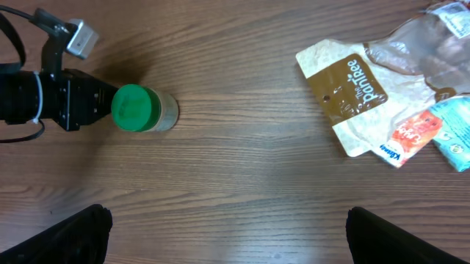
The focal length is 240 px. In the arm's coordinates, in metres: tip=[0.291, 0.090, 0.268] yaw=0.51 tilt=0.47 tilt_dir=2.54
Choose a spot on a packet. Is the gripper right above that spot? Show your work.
Packet: at (377, 80)
Going straight down, the gripper lands at: (273, 152)
Offset right in the picture ≈ 0.119 m
Offset up in the picture ≈ 0.092 m
Picture right, in the arm's axes = (cos(yaw), sin(yaw)) = (cos(0.51), sin(0.51)) = (0.873, 0.488)
Picture up, in the arm's axes = (-sin(yaw), cos(yaw)) = (-0.488, 0.873)
Move = offset right × picture right + offset up × picture up = 0.119 × (0.873, 0.488) + 0.092 × (-0.488, 0.873) = (0.059, 0.138) m
New position = tip + move = (0.291, 0.090) + (0.059, 0.138) = (0.350, 0.228) m
Distance to move = √(0.059² + 0.138²) = 0.150 m
Lined up (within 0.02 m)? 0.150 ≥ 0.02, so no
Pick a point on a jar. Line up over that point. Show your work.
Jar: at (144, 106)
Going straight down, the gripper lands at: (273, 152)
Offset right in the picture ≈ -0.170 m
Offset up in the picture ≈ 0.067 m
Picture right, in the arm's axes = (cos(yaw), sin(yaw)) = (cos(0.51), sin(0.51)) = (0.873, 0.488)
Picture up, in the arm's axes = (-sin(yaw), cos(yaw)) = (-0.488, 0.873)
Move = offset right × picture right + offset up × picture up = -0.170 × (0.873, 0.488) + 0.067 × (-0.488, 0.873) = (-0.181, -0.024) m
New position = tip + move = (0.291, 0.090) + (-0.181, -0.024) = (0.110, 0.066) m
Distance to move = √((-0.181)² + (-0.024)²) = 0.183 m
Already lined up (within 0.02 m)? 0.183 ≥ 0.02, so no
